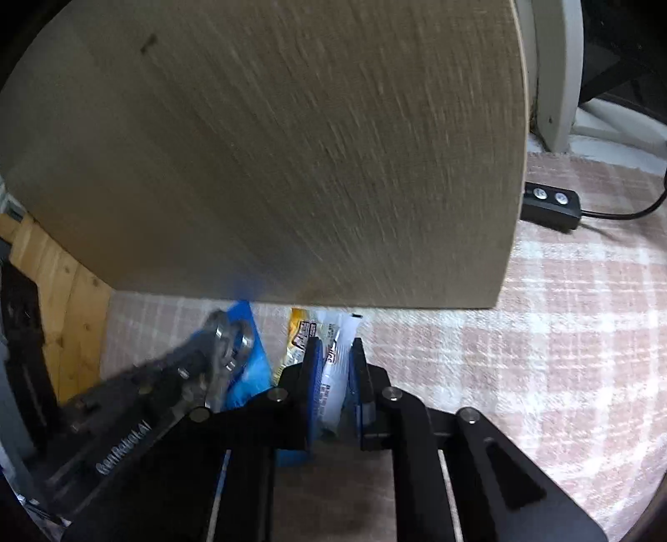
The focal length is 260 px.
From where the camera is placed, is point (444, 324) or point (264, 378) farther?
point (264, 378)

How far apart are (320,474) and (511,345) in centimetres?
12.8

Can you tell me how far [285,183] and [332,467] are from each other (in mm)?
146

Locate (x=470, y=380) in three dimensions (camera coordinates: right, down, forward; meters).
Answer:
(0.068, 0.050, 0.107)

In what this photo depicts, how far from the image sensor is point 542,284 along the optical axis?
4.04 inches

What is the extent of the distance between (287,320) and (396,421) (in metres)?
0.108

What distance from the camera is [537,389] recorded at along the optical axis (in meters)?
0.087

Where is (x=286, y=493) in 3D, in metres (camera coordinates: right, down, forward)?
(-0.030, 0.140, 0.121)

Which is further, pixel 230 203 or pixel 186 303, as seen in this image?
pixel 186 303

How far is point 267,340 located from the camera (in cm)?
16.9

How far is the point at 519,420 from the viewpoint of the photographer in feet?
0.282

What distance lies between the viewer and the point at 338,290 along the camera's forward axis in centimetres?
13.7

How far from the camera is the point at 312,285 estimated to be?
139 mm

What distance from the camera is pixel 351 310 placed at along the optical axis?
15.1 centimetres

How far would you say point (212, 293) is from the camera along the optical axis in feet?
0.634

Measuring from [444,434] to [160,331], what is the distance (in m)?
0.285

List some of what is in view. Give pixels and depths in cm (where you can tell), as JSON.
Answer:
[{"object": "white sachet", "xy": [335, 367], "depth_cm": 12.6}, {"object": "checked cloth", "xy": [562, 333]}]

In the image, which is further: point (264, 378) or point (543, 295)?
point (264, 378)
